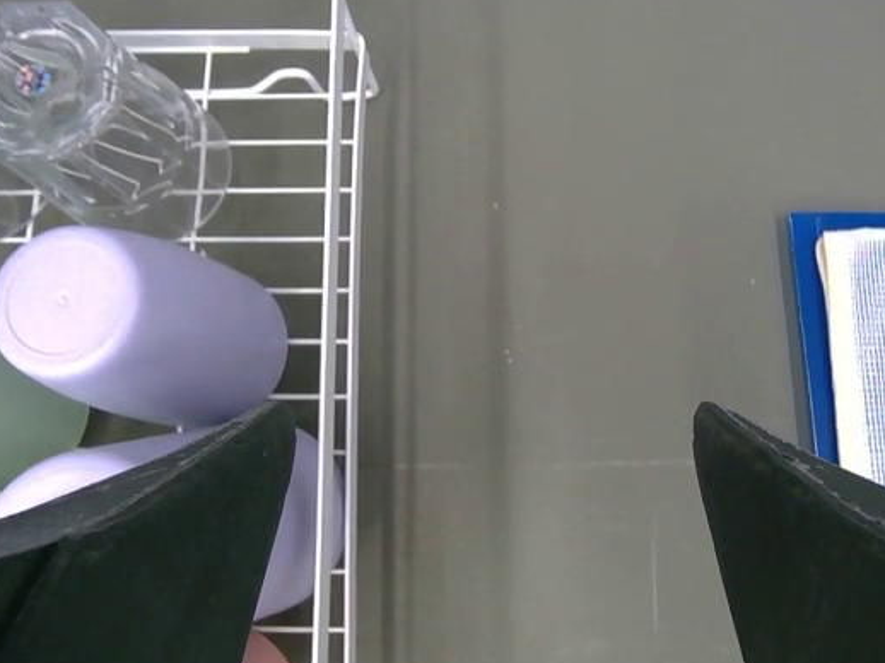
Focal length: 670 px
To line up with the green cup, the gripper must shift left.
The lateral offset of the dish rack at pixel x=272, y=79 from the gripper fingertips is thirteen centimetres to the left.
